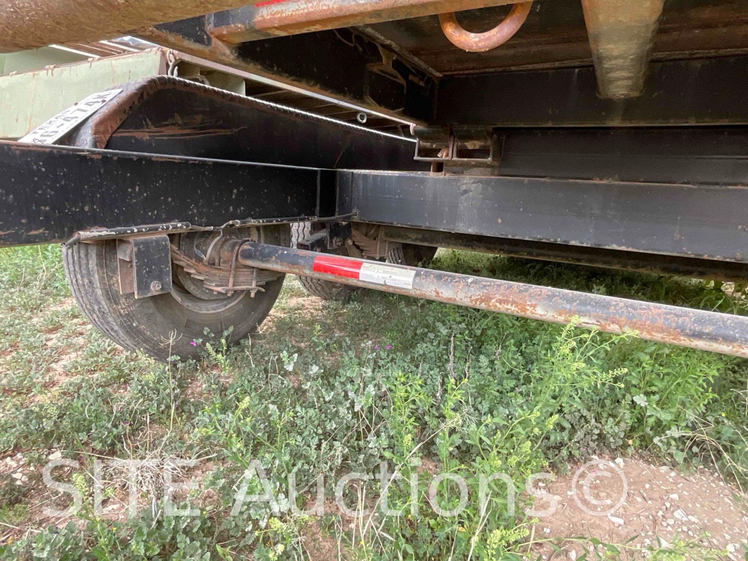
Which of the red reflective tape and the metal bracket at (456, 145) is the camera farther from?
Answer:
The metal bracket.
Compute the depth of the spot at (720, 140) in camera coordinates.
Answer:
~4.4 feet.
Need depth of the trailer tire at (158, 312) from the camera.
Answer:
~4.6 feet.
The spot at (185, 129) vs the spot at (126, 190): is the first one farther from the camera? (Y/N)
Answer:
Y.
